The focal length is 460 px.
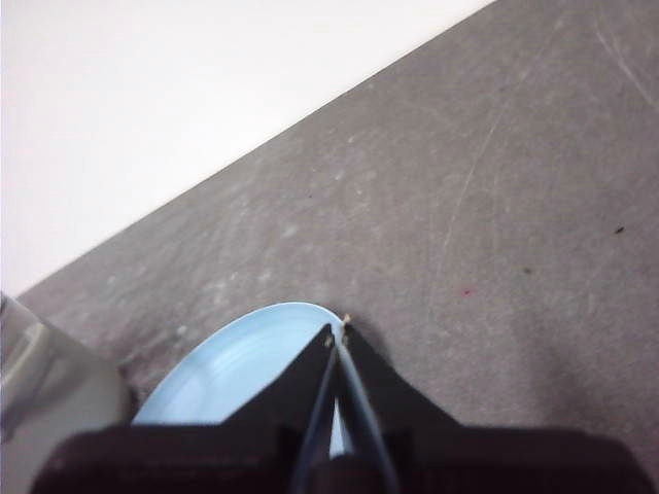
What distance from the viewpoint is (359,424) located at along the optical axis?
9.1 centimetres

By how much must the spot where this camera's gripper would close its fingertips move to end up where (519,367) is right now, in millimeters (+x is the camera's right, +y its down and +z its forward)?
(91, 36, 101)

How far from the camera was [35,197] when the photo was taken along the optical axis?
850 mm

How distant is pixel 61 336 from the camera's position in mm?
351

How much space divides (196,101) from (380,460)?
765 mm

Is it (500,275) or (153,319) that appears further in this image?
(153,319)

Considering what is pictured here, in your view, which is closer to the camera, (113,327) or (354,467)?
(354,467)

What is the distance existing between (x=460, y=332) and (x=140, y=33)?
2.191ft

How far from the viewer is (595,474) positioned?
0.053 metres

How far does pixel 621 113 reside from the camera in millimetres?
328

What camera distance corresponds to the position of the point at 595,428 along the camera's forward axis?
19.6cm

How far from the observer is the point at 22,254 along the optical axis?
36.34 inches

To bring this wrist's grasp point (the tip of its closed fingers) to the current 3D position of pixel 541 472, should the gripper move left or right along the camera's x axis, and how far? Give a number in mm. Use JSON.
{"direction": "right", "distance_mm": 23}

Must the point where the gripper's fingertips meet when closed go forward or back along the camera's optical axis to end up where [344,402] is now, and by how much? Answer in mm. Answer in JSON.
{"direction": "back", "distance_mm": 26}

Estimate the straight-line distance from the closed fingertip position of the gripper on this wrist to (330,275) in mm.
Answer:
253

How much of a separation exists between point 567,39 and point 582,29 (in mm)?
16

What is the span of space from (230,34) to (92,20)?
7.93 inches

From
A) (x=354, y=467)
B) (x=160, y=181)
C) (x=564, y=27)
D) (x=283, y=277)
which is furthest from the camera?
(x=160, y=181)

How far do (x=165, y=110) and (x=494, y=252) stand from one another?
0.639 metres

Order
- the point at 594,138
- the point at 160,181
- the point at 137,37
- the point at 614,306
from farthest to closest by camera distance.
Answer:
the point at 160,181 > the point at 137,37 > the point at 594,138 > the point at 614,306

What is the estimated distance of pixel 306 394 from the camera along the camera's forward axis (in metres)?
0.088

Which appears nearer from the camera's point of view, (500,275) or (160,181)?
(500,275)

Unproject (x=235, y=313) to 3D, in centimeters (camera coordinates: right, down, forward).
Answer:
(-9.5, 6.3, 42.8)

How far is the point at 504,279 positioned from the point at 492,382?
0.069 m

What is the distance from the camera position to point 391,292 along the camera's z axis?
32.8 centimetres

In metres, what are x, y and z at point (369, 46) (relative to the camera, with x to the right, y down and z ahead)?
(0.047, -0.300, 0.702)

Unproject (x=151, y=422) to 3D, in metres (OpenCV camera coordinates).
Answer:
(-0.137, 0.130, 0.343)
